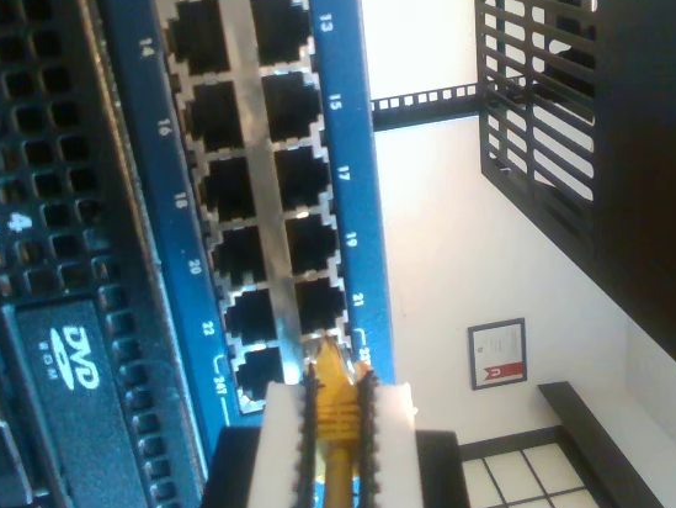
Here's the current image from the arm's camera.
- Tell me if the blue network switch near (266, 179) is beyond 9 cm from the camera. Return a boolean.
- true
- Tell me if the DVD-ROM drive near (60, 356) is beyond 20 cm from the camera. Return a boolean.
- false
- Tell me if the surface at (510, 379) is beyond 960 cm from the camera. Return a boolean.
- false
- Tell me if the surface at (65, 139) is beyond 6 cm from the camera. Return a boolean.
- true
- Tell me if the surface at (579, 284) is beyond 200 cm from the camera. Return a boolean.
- true
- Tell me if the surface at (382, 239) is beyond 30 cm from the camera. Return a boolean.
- false
